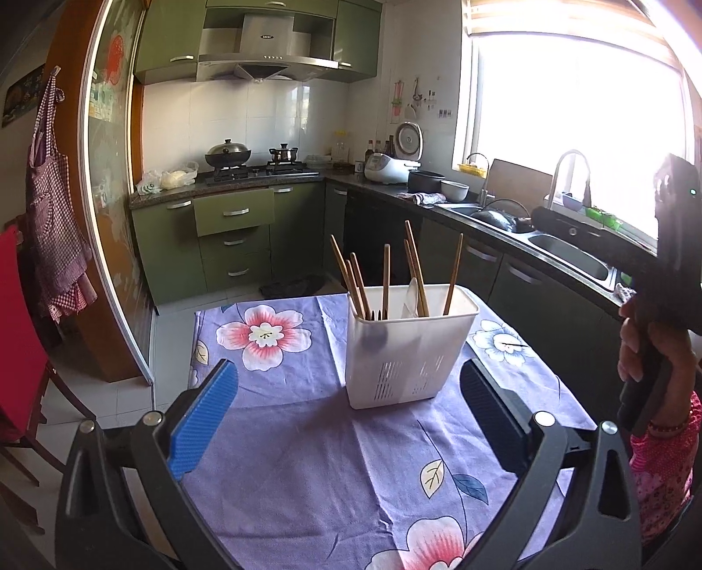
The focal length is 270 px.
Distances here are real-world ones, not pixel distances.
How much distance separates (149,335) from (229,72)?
5.948 ft

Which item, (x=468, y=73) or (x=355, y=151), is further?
(x=355, y=151)

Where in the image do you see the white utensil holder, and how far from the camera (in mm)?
(410, 346), 279 mm

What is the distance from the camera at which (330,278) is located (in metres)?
2.011

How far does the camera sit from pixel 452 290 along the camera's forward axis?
0.318 metres

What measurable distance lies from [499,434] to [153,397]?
1.437m

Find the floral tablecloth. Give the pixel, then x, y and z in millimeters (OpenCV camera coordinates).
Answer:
[307, 460], at (-47, 200, 265)

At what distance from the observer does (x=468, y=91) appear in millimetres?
1231

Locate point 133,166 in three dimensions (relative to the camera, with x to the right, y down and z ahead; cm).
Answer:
(-140.9, -79.7, 121.4)

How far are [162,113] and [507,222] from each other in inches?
88.77

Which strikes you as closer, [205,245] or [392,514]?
[392,514]

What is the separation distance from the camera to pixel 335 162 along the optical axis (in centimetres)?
212.7

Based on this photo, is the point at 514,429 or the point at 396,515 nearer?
the point at 514,429

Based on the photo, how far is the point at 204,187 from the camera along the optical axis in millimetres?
1312

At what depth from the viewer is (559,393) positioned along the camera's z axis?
339 mm

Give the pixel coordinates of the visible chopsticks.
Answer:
(386, 280)

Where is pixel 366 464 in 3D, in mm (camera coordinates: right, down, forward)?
(21, 205, 264)

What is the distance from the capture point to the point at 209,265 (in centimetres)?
155.0

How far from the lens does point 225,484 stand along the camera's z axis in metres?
0.219

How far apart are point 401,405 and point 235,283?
5.335ft
